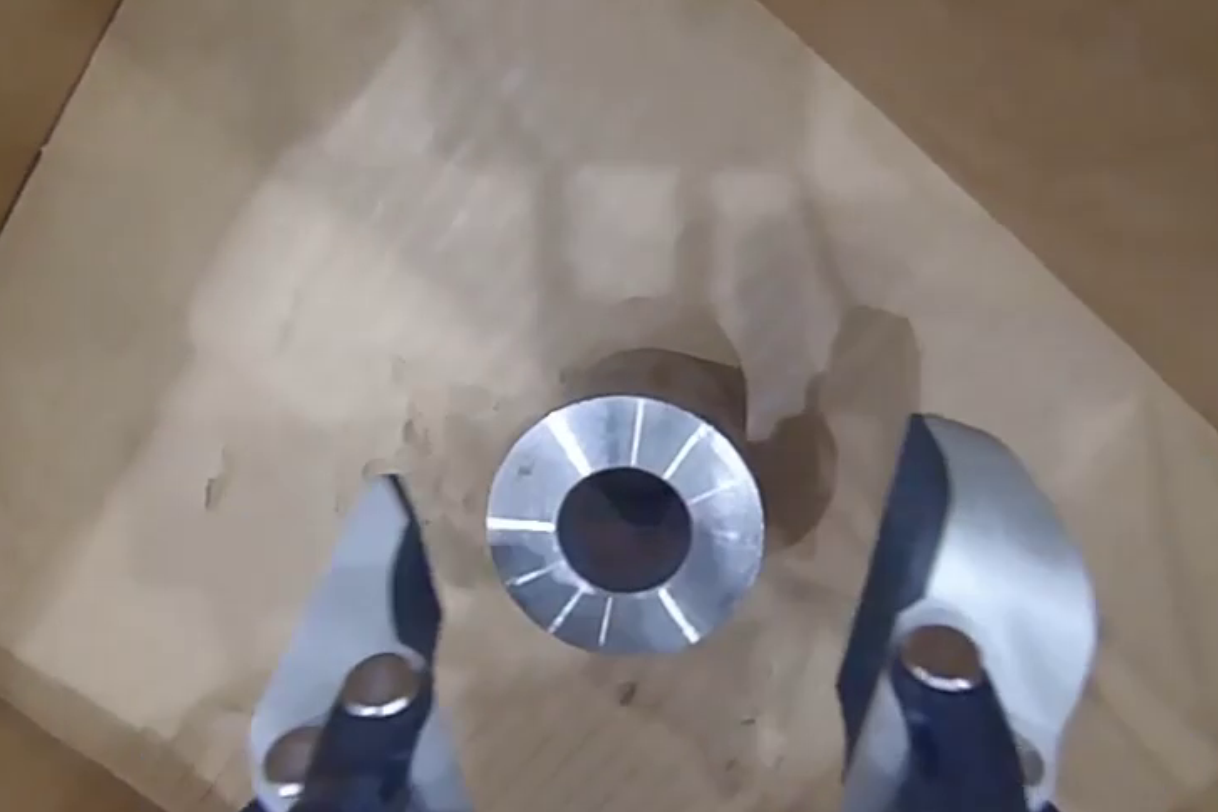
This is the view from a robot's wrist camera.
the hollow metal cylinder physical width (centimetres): 4
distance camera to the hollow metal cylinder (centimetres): 12
